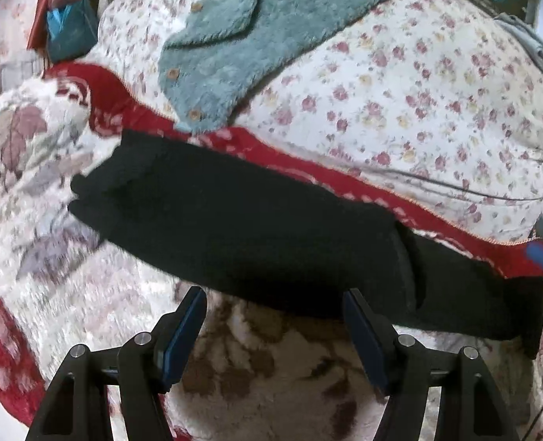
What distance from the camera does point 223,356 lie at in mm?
125

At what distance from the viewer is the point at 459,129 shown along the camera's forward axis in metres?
0.335

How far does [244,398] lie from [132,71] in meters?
0.650

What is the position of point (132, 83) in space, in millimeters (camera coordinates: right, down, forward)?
(-330, -332, 435)

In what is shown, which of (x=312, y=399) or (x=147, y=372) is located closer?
(x=147, y=372)

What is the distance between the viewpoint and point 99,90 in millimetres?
353

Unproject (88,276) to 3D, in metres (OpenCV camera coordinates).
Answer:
(-0.137, 0.039, 0.137)

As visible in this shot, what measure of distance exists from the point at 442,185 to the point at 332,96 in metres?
0.258

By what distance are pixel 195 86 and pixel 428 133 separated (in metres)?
0.438

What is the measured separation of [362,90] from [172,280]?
40.7cm

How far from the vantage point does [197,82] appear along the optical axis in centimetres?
38.6

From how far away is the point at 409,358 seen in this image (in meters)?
0.059

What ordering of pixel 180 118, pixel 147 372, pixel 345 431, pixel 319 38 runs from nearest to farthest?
pixel 147 372, pixel 345 431, pixel 319 38, pixel 180 118

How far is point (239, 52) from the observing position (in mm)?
357

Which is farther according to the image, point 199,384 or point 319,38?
point 319,38

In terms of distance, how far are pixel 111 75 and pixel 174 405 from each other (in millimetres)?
608

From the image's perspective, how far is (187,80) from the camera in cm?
39.3

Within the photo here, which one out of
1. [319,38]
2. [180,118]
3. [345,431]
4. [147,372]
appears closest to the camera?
[147,372]

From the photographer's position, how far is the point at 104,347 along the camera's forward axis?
4.21 inches

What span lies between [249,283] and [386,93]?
39.7 cm

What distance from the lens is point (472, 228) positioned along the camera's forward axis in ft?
1.207

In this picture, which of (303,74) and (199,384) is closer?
(199,384)

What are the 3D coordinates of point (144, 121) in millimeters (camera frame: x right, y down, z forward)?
(-252, -201, 404)
